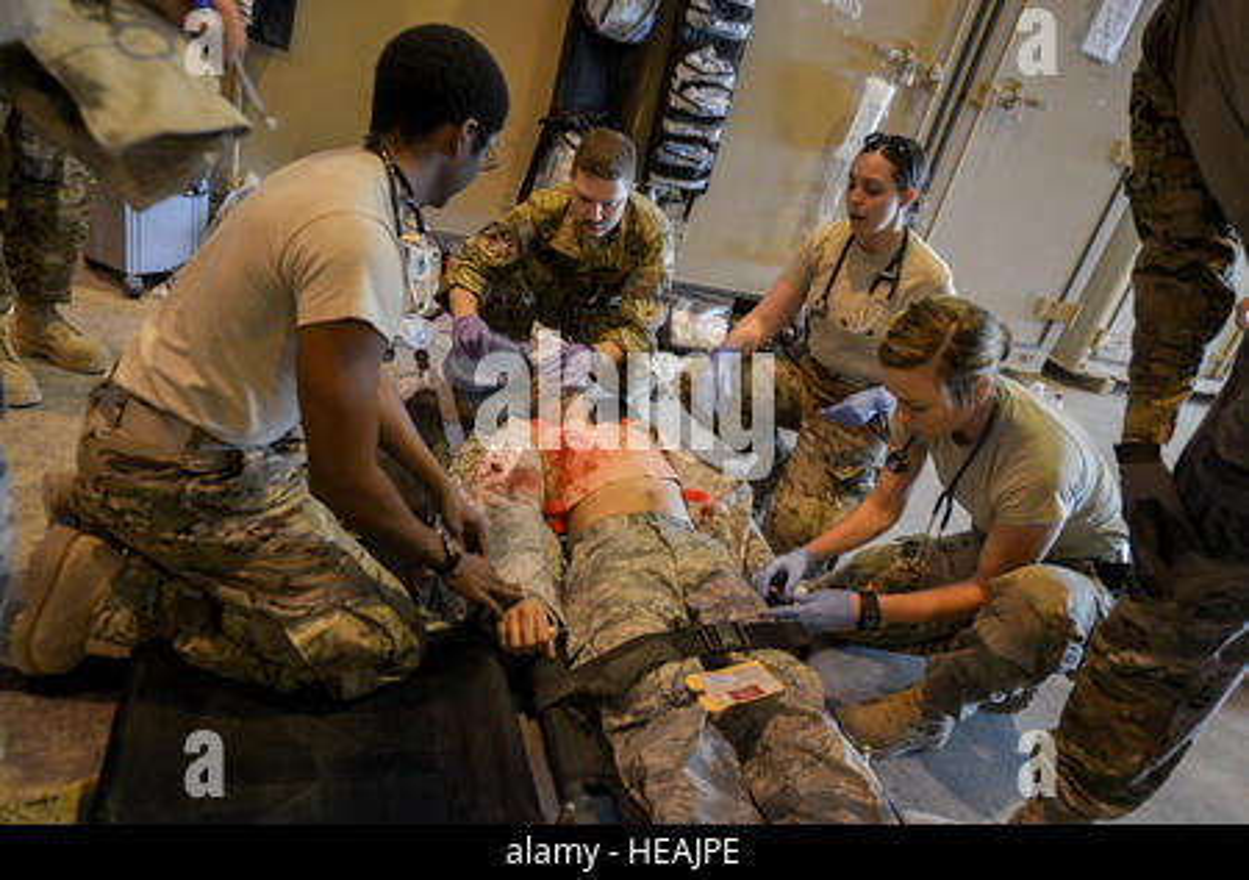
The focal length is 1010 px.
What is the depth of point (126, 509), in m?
1.420
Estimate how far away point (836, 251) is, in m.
2.399
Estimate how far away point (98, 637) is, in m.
1.443
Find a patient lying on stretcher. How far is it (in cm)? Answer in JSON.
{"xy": [642, 601], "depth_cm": 164.1}
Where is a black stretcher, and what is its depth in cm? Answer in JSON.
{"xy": [323, 748], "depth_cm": 139.4}
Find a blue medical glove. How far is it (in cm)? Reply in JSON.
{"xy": [820, 612], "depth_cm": 173.3}
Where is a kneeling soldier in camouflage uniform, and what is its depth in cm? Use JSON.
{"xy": [983, 570], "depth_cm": 176.4}
